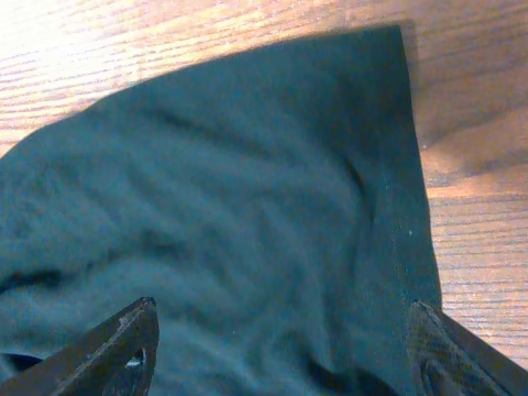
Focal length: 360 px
The forward distance from the fingertips along the gripper's pointing direction to the black fabric at pixel x=218, y=196 is 0.134 m.
Compared with the fingertips, the black fabric at pixel x=218, y=196 sits off to the side by 0.042 m to the left.
